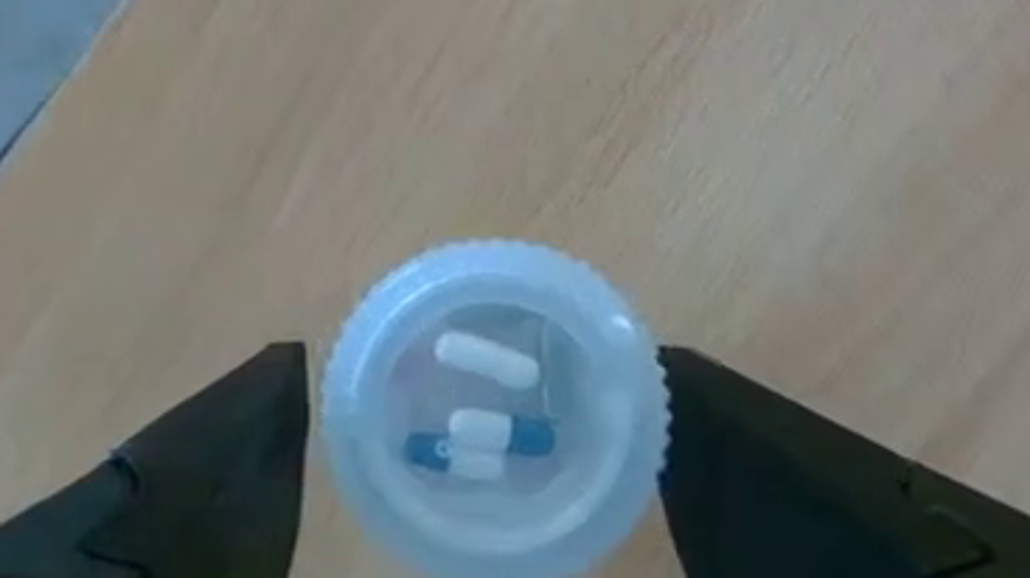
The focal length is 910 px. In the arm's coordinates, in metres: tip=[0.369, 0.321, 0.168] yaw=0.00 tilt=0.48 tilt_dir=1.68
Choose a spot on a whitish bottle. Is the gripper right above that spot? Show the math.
Whitish bottle: pixel (492, 411)
Where the gripper would land: (498, 390)
Gap right in the image ~ -0.001 m
Gap up in the image ~ 0.000 m
Image right, in the arm's axes = (cos(yaw), sin(yaw)) = (cos(0.00), sin(0.00)) = (1.000, 0.000)
Image up, in the arm's axes = (-sin(yaw), cos(yaw)) = (0.000, 1.000)
Move = gap right * image right + gap up * image up = -0.001 * (1.000, 0.000) + 0.000 * (0.000, 1.000) = (-0.001, 0.000) m
New position = tip + move = (0.369, 0.321) + (-0.001, 0.000) = (0.368, 0.321) m
Distance to move = sqrt((-0.001)**2 + 0.000**2) = 0.001 m
Lined up (within 0.02 m)? 0.001 < 0.02, so yes
